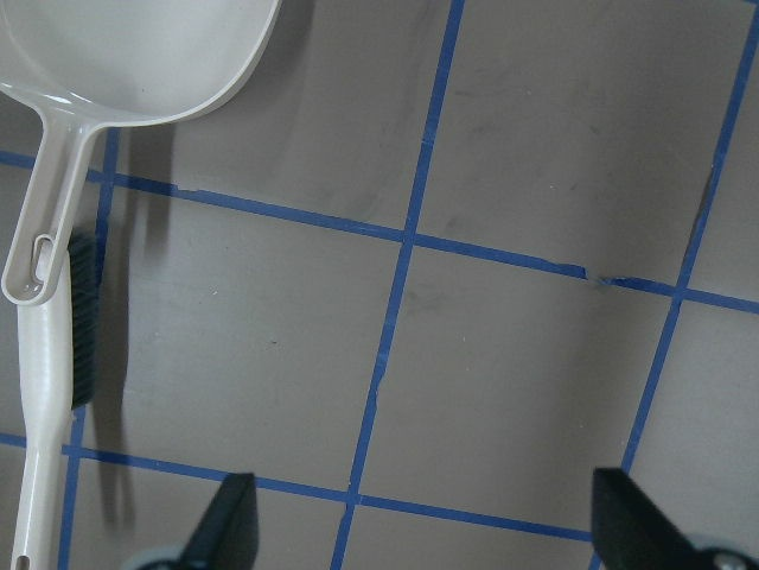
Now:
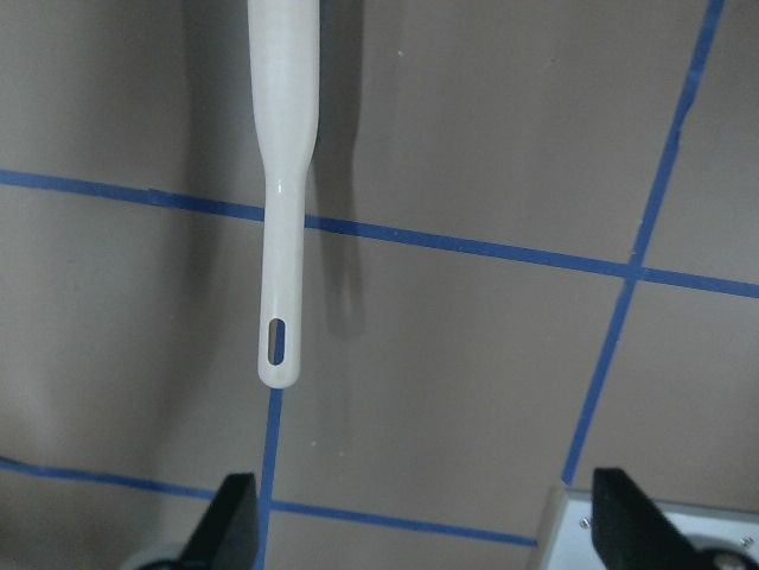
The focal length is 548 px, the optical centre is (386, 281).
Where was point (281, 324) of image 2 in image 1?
[26, 560]
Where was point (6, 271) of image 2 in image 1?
out of view
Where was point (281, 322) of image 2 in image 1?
[27, 558]
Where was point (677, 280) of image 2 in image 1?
[388, 505]
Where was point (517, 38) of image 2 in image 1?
[245, 327]
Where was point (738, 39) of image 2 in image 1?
[411, 333]
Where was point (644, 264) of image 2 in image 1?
[360, 492]
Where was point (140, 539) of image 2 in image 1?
out of view
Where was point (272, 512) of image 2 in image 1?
out of view
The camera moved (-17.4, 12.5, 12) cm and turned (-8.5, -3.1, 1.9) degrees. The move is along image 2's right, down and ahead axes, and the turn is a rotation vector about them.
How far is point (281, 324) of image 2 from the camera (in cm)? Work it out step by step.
Match in image 1: (26, 560)
Lens distortion: small
With the camera's turn undone = (26, 560) rotated by (8.5, 3.1, -1.9) degrees = (94, 467)
Disparity in x = 94 - 281 = -187 px
Pixels from centre = 94 - 386 = -292 px
Depth = (focal length · move right - pixels from centre · move ahead) / disparity = (548 · (-17.4) - (-292) · 12) / (-187) = (-9535.2 - (-3504)) / (-187) = -6031.2 / (-187) = 32.3 cm
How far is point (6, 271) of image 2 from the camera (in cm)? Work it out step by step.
Match in image 1: out of view, so can't triangulate
Estimated depth ≈ 39.6 cm
